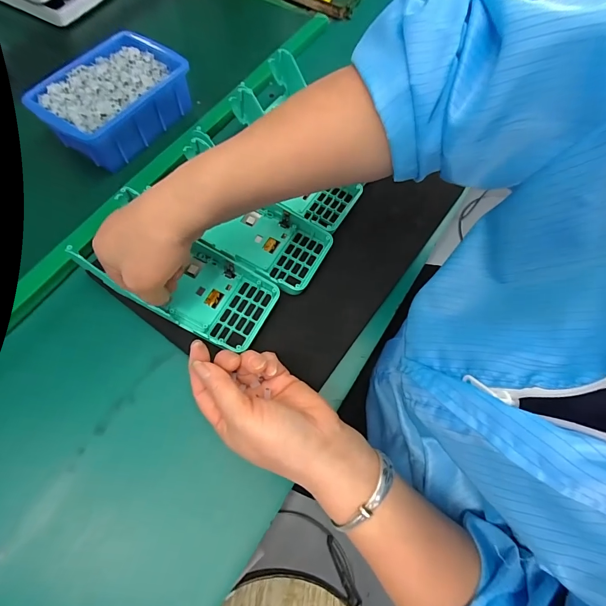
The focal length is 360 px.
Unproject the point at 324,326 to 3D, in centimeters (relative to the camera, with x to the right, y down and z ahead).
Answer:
(2.1, 2.3, 35.0)

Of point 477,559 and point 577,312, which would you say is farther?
point 477,559

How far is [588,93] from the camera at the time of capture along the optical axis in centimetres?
18.1

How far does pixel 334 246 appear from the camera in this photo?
0.37 metres

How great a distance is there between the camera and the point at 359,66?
0.741ft

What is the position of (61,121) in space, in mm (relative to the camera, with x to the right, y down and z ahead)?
(-232, -174, 346)

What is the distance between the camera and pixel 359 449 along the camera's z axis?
0.854 ft

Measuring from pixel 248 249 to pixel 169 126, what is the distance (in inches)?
7.40

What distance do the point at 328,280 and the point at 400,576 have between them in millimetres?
242

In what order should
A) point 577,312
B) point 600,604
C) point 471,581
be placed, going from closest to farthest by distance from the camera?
point 600,604 < point 577,312 < point 471,581

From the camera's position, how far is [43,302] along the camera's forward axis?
13.53 inches

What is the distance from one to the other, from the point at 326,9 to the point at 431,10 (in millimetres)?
430

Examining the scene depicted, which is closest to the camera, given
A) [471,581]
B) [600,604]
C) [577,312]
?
[600,604]

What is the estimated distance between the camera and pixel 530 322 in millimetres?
215

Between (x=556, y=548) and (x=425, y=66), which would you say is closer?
(x=556, y=548)

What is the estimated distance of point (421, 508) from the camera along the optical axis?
0.26 m

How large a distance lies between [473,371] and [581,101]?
0.15 meters

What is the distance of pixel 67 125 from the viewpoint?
344mm

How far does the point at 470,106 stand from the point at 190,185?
174mm

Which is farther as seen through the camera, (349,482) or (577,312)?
(349,482)

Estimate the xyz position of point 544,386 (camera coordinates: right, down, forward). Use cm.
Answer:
(11.7, 4.1, 17.6)

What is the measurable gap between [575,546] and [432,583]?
0.10 m

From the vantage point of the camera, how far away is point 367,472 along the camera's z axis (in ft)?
0.82
